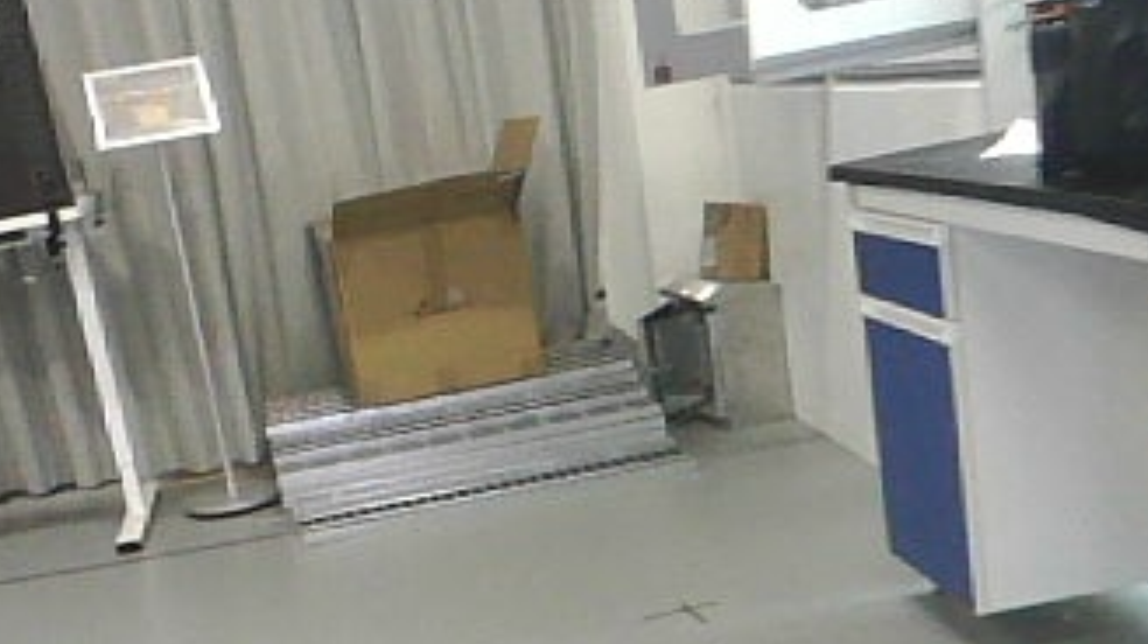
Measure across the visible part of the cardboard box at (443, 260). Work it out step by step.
Actual size: about 49.3 cm
Opposite edges: (334, 262), (530, 259)
Size in pixels = sqrt((530 - 334)^2 + (262 - 259)^2) = 196 px
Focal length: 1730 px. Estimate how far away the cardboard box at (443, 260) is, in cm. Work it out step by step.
Depth = focal length * actual size / size in pixels = 1730 * 49.3 / 196 = 435.1 cm
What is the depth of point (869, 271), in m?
2.81
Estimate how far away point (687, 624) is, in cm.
307.1
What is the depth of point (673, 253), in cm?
485.2
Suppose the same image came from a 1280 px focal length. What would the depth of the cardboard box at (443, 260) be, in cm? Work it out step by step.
Depth = focal length * actual size / size in pixels = 1280 * 49.3 / 196 = 322.0 cm
